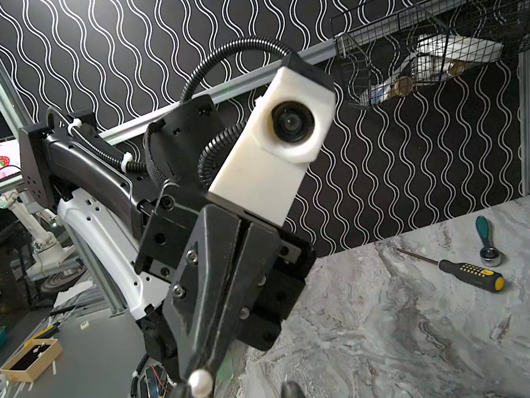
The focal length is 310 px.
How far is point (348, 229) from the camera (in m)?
0.763
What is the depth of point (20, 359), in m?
0.759
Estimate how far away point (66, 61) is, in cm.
68.9
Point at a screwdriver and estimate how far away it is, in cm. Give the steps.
Location: (471, 270)
Edge pixels: (399, 248), (504, 285)
Size in pixels = √((504 - 399)² + (285 - 248)²) = 111 px
True size ≈ 19.3 cm
Depth = focal length · true size / size in pixels = 310 · 19.3 / 111 = 53.9 cm
